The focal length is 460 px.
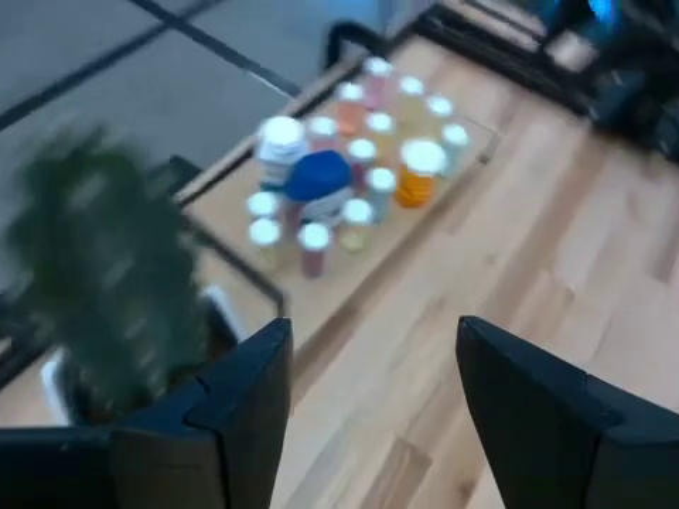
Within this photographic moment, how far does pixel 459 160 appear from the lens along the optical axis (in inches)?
21.05

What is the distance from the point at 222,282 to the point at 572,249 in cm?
42.1

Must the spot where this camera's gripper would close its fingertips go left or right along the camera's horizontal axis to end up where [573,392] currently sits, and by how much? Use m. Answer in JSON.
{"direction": "right", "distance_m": 0.026}

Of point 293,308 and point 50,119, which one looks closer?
point 293,308

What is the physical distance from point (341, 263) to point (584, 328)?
0.933 ft

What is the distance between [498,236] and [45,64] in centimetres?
206.0

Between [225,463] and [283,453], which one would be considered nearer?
[225,463]

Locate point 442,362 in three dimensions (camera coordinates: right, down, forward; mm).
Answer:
(106, 112, 475)

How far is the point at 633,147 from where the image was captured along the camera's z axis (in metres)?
0.68

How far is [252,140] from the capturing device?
0.59 meters

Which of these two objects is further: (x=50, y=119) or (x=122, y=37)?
(x=122, y=37)

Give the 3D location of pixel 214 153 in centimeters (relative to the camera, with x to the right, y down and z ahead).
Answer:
(-46.4, -37.3, 169.0)

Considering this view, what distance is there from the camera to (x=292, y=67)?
1981 millimetres

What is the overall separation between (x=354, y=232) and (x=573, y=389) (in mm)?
415

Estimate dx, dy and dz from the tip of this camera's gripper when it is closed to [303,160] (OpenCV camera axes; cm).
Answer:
(-4.2, -10.6, 31.2)

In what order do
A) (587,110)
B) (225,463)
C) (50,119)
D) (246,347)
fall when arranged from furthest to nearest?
(50,119) > (587,110) > (246,347) > (225,463)

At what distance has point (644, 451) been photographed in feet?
0.16

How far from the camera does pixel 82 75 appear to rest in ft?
6.05

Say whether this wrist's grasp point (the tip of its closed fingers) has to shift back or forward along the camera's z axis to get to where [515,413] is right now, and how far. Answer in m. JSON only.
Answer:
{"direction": "back", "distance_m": 0.032}

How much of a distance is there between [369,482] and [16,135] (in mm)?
1864

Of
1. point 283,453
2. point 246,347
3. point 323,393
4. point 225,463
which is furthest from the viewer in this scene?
point 323,393

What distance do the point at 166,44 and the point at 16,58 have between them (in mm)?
604

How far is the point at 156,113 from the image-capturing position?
1.77 m

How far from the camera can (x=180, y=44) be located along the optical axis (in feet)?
6.55

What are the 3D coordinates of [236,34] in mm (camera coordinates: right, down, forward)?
(-465, -994, 2065)

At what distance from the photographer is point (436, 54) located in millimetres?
749

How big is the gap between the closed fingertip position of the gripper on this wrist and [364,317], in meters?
0.39
